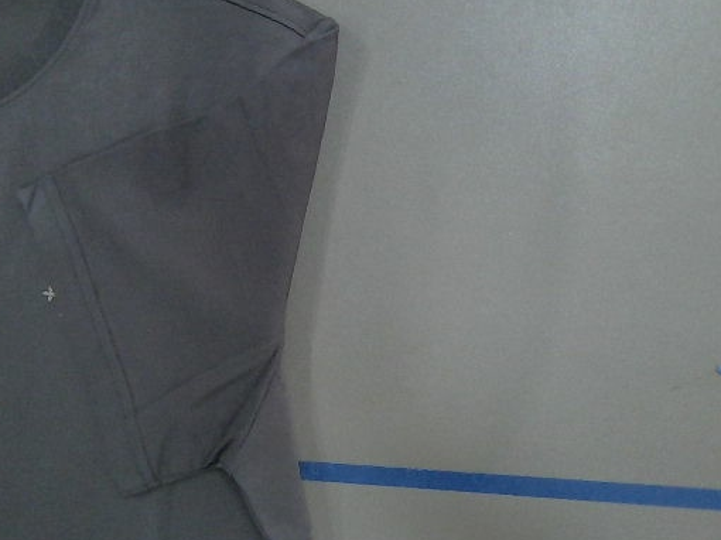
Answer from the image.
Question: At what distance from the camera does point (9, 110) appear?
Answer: 36.3 centimeters.

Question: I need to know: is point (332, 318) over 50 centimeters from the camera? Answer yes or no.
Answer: No.

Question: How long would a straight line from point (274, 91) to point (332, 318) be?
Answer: 12.3 centimeters.

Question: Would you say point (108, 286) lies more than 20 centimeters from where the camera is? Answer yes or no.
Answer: Yes.

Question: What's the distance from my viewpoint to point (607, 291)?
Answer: 31.9 centimeters.

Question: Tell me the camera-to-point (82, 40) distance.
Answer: 36.1 centimeters.

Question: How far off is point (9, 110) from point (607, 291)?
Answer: 33.3 centimeters.

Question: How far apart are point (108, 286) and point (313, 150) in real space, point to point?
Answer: 13.1 centimeters.

